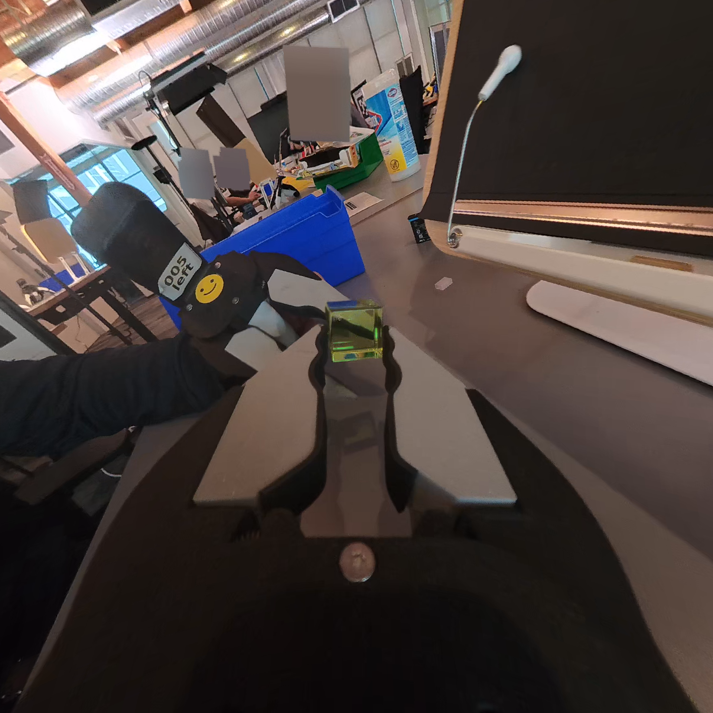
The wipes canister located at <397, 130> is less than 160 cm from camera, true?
yes
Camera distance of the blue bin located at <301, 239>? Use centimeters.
39.1
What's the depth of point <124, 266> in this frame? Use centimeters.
17.4
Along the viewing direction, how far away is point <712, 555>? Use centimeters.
11.2
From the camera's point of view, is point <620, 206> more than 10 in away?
no
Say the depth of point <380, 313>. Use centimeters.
13.5
